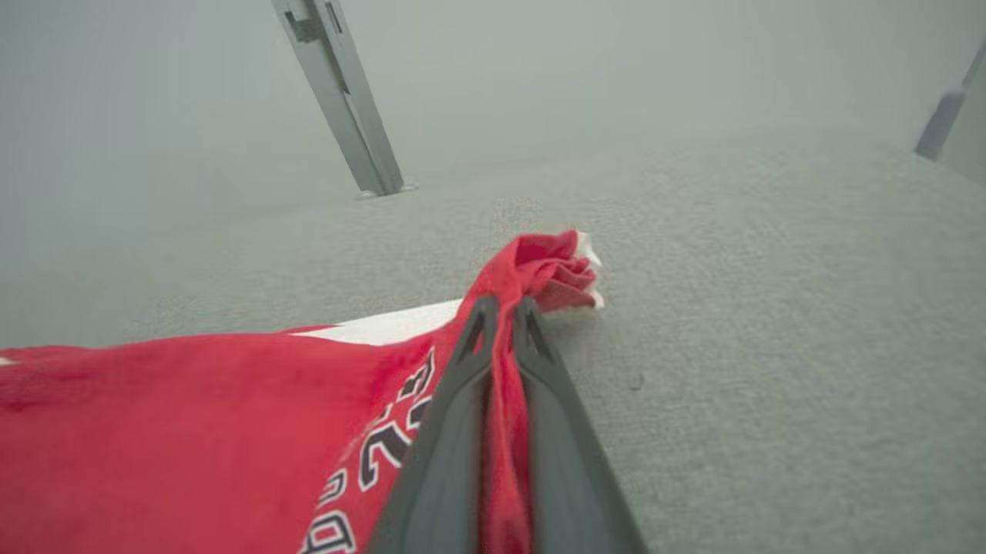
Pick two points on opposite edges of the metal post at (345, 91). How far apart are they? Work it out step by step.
Physical size ≈ 8.1 cm
Endpoints: (318, 103), (368, 82)
Apparent size = √((368 − 318)² + (103 − 82)²) = 54 px
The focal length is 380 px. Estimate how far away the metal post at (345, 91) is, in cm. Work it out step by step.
Distance from the camera = focal length × physical size / apparent size = 380 × 8.1 / 54 = 57.0 cm
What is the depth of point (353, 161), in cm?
61.5
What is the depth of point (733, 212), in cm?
23.1
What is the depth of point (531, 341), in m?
0.089
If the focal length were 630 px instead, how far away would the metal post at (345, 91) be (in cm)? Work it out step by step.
Distance from the camera = focal length × physical size / apparent size = 630 × 8.1 / 54 = 94.5 cm
